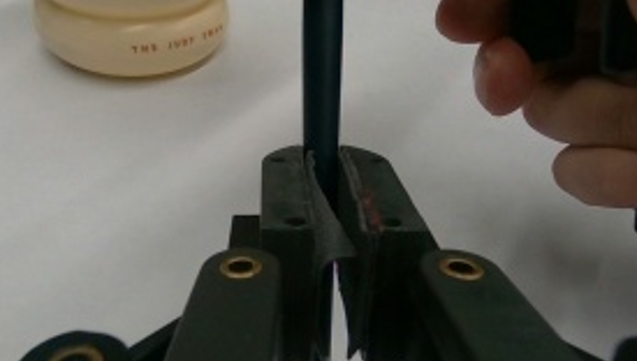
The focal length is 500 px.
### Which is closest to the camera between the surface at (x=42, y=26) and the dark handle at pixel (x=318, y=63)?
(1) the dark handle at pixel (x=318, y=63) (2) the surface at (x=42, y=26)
(1) the dark handle at pixel (x=318, y=63)

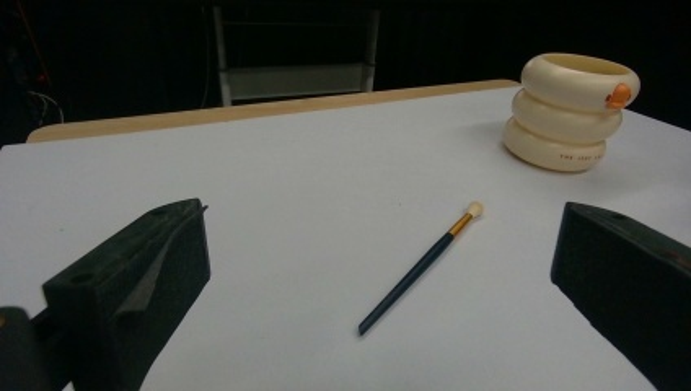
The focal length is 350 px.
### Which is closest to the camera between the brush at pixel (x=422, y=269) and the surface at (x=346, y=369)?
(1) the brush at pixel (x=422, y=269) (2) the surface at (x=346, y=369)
(2) the surface at (x=346, y=369)

